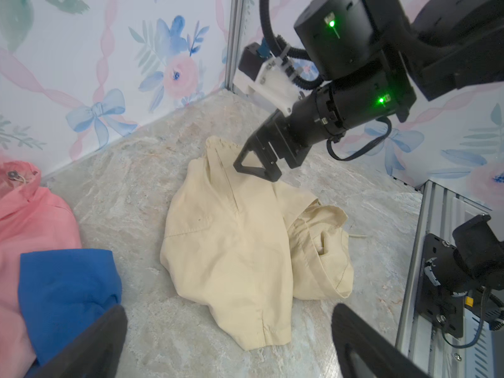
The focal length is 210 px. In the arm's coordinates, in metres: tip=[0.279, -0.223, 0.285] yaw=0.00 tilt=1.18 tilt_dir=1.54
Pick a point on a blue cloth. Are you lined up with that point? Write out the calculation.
Blue cloth: pixel (69, 289)
Where the gripper would land if lowered straight down: (211, 365)
Gap right in the picture: about -0.201 m
Gap up in the picture: about 0.075 m
Picture right, in the arm's axes = (cos(yaw), sin(yaw)) = (cos(0.00), sin(0.00)) = (1.000, 0.000)
Picture up, in the arm's axes = (-sin(yaw), cos(yaw)) = (0.000, 1.000)
Move = gap right * picture right + gap up * picture up = -0.201 * (1.000, 0.000) + 0.075 * (0.000, 1.000) = (-0.201, 0.075) m
New position = tip + move = (0.279, -0.223) + (-0.201, 0.075) = (0.078, -0.148) m
Length of the move = sqrt((-0.201)^2 + 0.075^2) = 0.215 m
Lined up (within 0.02 m)? 0.215 >= 0.02, so no
